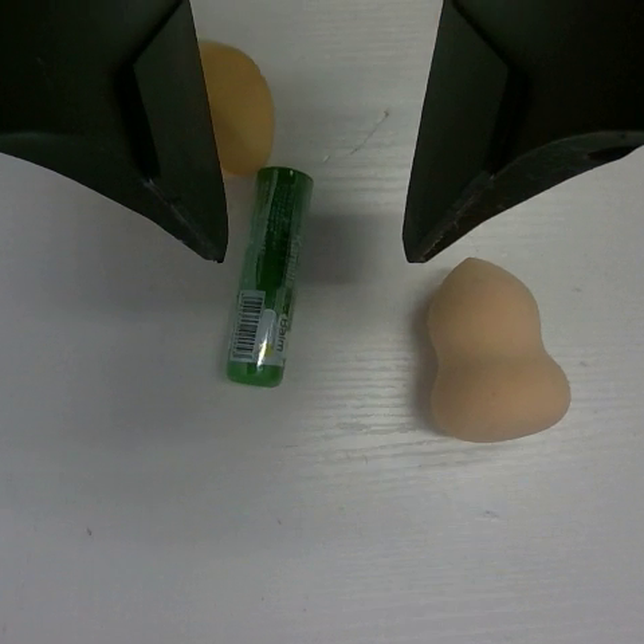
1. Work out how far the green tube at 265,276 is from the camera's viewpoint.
15.9 centimeters
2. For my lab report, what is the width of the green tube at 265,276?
1.7 centimeters
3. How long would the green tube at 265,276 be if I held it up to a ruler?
6.8 centimeters
